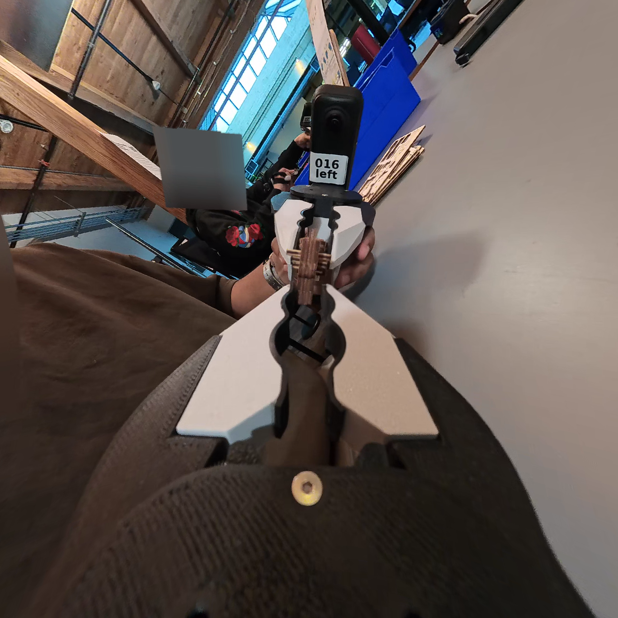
Which one is closer up, the blue bin at (384, 100) or the model at (309, 264)?
The closer one is the model.
What's the distance from my viewpoint to the surface at (104, 451) (centimeters)?
Close to 19.2 centimetres.
Quick one: the surface at (583, 266) or the surface at (406, 54), which is farther out from the camera?
It would be the surface at (406, 54).
Give me the range from the camera to the surface at (347, 380). Use centimeters.
Maybe 7.7 centimetres.
Which one is less deep in the scene, the surface at (154, 301) or the surface at (149, 64)?
Pretty sure it's the surface at (154, 301).
How far back from the lens is the surface at (315, 448) (centimeters)?
Looks like 24.1 centimetres.
